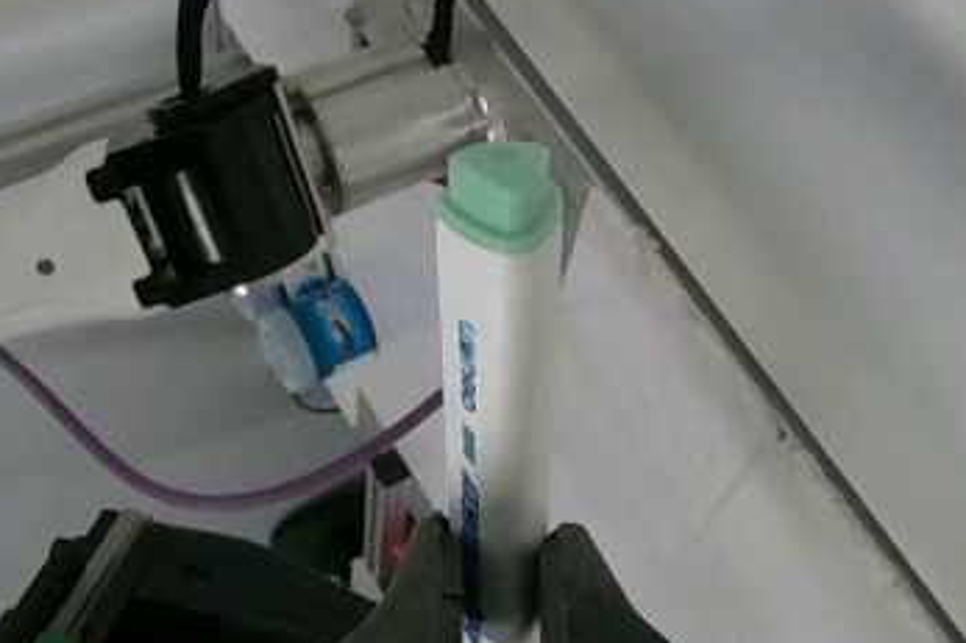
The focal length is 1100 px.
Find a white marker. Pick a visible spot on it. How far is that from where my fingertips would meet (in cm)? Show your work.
Where the fingertips would meet: at (509, 538), depth ≈ 14.9 cm
White marker: at (499, 212), depth ≈ 10.6 cm
Ahead = object depth - fingertip depth = 10.6 - 14.9 = -4.3 cm
Right of the fingertips ≈ 0.0 cm
Down from the fingertips ≈ -3.8 cm
Total distance = √(ahead² + right² + down²) = √((-4.3)² + 0.0² + (-3.8)²) = 5.7 cm
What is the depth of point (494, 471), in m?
0.126
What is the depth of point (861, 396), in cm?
36.2
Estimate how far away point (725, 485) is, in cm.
45.8
